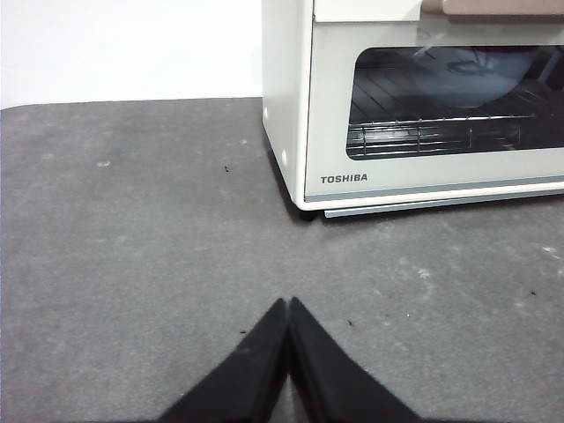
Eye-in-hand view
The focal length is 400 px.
Could you check if point x=353, y=107 is closer to the camera than 0.5 m? Format: JSON Answer: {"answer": true}
distance from camera to point x=229, y=244 in meters? Format: JSON Answer: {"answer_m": 0.352}
Point x=359, y=362 to point x=184, y=83, how far in meters? Format: JSON Answer: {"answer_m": 0.553}
Could you estimate how far point x=11, y=347 is from the camera in meters? Format: JSON Answer: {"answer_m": 0.256}
is point x=178, y=397 nearer to camera compared to point x=184, y=83
Format: JSON Answer: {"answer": true}
Tell me how far into the scene point x=359, y=302 sits, measured from the camera. Measure in meters. Format: JSON Answer: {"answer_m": 0.297}
I'm wondering how far point x=353, y=107 is from point x=178, y=397. Measure in meters. Format: JSON Answer: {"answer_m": 0.232}
camera to point x=359, y=362 distance pls
Measure in meters. Format: JSON Answer: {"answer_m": 0.254}
